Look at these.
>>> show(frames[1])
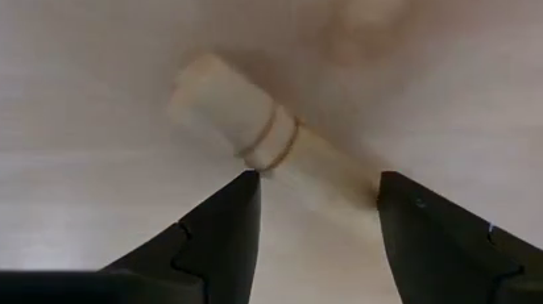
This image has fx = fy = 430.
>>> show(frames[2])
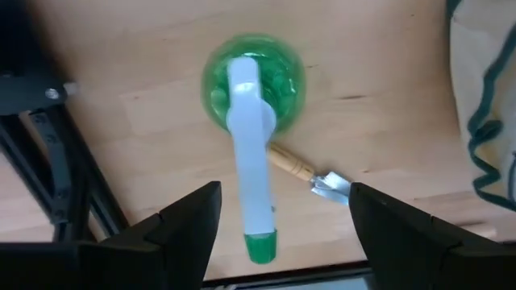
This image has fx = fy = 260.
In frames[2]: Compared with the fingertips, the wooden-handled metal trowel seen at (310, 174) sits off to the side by 4.5 centimeters right.
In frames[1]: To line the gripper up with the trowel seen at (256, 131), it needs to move 1.6 centimeters left.
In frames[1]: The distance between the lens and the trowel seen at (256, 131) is 10.9 centimeters.
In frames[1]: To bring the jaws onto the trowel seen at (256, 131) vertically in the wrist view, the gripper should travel 1.4 centimeters up.
